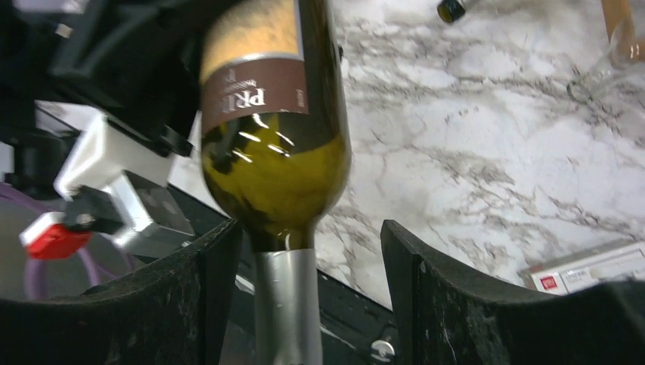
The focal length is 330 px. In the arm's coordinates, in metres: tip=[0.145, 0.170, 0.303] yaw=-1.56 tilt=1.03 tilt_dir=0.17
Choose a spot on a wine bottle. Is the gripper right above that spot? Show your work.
Wine bottle: pixel (276, 155)
Going straight down, the gripper lands at: (312, 226)
Offset right in the image: about -0.010 m
Offset up in the image: about 0.028 m
Image right, in the arm's axes = (cos(yaw), sin(yaw)) = (cos(-1.56), sin(-1.56)) = (0.011, -1.000)
Image up, in the arm's axes = (-sin(yaw), cos(yaw)) = (1.000, 0.011)
Move = offset right * image right + offset up * image up = -0.010 * (0.011, -1.000) + 0.028 * (1.000, 0.011) = (0.028, 0.010) m
Goal = tip + move = (0.145, 0.170) + (0.028, 0.010) = (0.173, 0.180) m
Length of the move = sqrt(0.028^2 + 0.010^2) = 0.030 m
Lined up (within 0.02 m)? 0.030 >= 0.02, so no
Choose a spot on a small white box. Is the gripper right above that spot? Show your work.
Small white box: pixel (612, 261)
Going straight down, the gripper lands at: (312, 226)
Offset right in the image: about 0.240 m
Offset up in the image: about -0.038 m
Image right, in the arm's axes = (cos(yaw), sin(yaw)) = (cos(-1.56), sin(-1.56)) = (0.011, -1.000)
Image up, in the arm's axes = (-sin(yaw), cos(yaw)) = (1.000, 0.011)
Move = offset right * image right + offset up * image up = 0.240 * (0.011, -1.000) + (-0.038) * (1.000, 0.011) = (-0.035, -0.240) m
Goal = tip + move = (0.145, 0.170) + (-0.035, -0.240) = (0.110, -0.070) m
Length of the move = sqrt((-0.035)^2 + (-0.240)^2) = 0.243 m
Lined up (within 0.02 m)? 0.243 >= 0.02, so no
